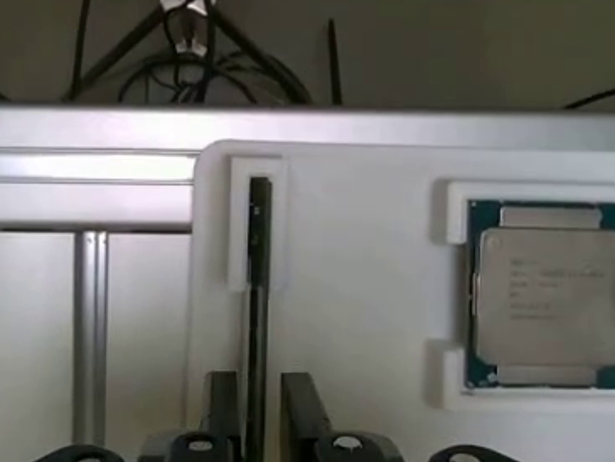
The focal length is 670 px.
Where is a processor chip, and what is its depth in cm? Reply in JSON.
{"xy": [545, 260], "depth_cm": 18.2}
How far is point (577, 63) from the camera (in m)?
1.076
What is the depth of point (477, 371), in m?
0.184
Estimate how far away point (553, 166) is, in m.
0.195
